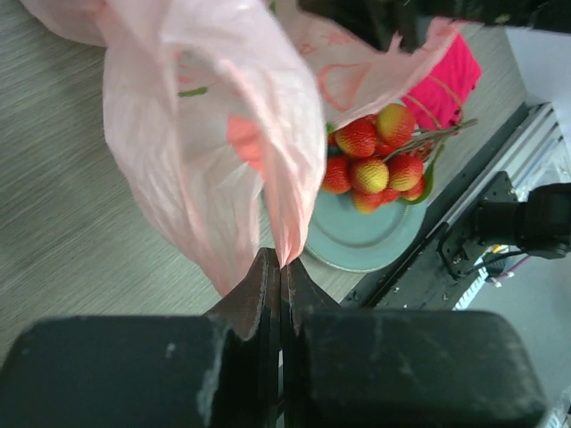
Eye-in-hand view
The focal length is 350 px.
How far off is the surface at (534, 67) from the surface at (174, 121), in centimetres? Tell me briefly.
It's about 68.9 cm.
How far off is the surface at (417, 333) from the surface at (300, 149), in centimetres? Tell me briefly.
It's about 9.5 cm.
How far off is the surface at (508, 32) from the surface at (500, 210), in centimetres? Tell me briefly.
It's about 31.8 cm.
How far back from the lens is the surface at (300, 149), in centimetres? Tell me briefly.
I'd say 12.2 cm.
Along the viewing direction, how far away is the surface at (500, 210), in centimetres? Tell me briefly.
Roughly 48.5 cm.
I want to know how far the surface at (521, 87) is from the camera. Answer in centimetres. Tell me briefly.
It's 60.1 cm away.
